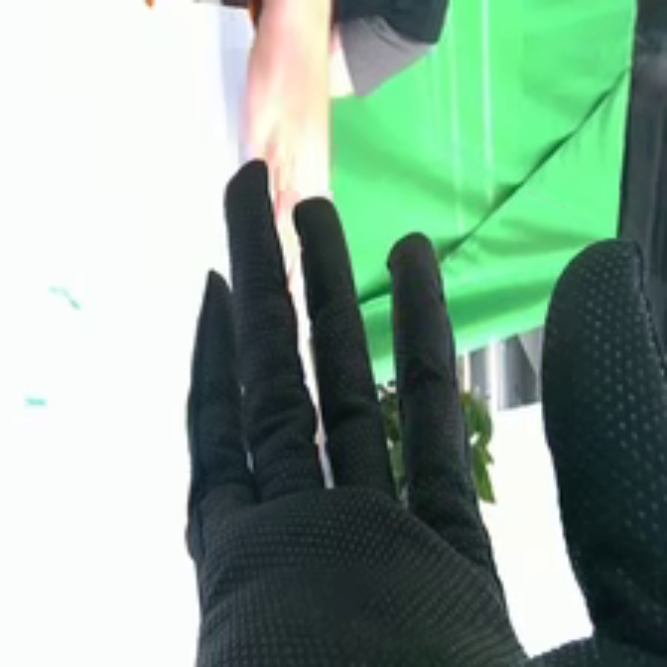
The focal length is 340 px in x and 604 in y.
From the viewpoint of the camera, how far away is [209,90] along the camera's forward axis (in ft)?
0.911

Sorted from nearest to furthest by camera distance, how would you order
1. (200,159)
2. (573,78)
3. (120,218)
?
(120,218)
(200,159)
(573,78)

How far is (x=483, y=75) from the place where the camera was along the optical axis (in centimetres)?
124.8

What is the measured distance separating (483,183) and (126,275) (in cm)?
137.5

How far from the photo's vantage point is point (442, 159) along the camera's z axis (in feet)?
4.376

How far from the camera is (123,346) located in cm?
18.1

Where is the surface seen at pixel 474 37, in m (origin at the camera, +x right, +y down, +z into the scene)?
(0.507, -0.607, 1.226)

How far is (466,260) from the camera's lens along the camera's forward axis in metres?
1.398

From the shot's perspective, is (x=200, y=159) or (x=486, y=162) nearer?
(x=200, y=159)

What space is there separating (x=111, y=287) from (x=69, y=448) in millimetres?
50

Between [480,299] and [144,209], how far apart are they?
1.425m

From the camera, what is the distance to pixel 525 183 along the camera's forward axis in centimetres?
131.1

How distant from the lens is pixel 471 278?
1.411 meters

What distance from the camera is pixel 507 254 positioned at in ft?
4.540

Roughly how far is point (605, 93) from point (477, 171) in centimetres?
44.9

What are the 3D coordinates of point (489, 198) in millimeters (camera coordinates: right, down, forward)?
(610, -299, 1337)

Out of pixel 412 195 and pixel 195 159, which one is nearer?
pixel 195 159

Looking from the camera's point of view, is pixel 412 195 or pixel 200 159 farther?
pixel 412 195

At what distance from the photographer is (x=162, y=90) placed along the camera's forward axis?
0.223 m

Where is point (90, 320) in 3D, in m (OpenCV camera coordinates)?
(-0.122, -0.003, 0.165)

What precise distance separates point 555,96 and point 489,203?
0.298 m

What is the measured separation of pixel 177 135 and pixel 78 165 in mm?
77

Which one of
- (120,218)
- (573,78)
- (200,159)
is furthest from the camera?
(573,78)
